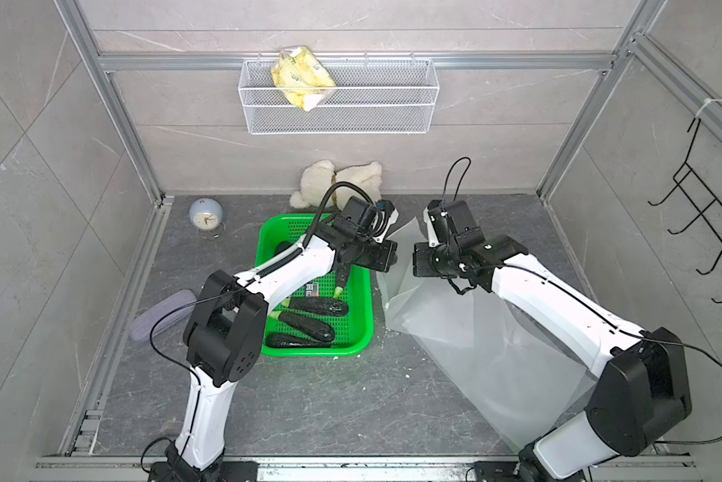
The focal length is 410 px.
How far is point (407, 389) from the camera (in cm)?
86.3
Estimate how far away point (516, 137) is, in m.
1.12
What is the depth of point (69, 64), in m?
0.87
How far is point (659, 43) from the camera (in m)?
0.85
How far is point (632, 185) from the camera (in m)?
0.94
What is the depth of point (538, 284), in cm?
54.1
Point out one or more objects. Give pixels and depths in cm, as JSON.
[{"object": "yellow snack packet", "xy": [297, 71], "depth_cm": 88.0}, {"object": "dark eggplant bottom", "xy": [274, 340], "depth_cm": 89.6}]
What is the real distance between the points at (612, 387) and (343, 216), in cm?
46.1
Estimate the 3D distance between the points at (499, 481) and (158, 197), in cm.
112.4
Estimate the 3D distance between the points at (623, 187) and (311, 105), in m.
0.76
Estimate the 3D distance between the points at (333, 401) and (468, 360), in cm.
31.2
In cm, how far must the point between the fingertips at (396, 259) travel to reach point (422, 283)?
9.8
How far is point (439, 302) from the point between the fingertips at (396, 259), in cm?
16.3
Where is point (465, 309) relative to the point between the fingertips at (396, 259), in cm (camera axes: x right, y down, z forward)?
17.0, 12.2, 5.1
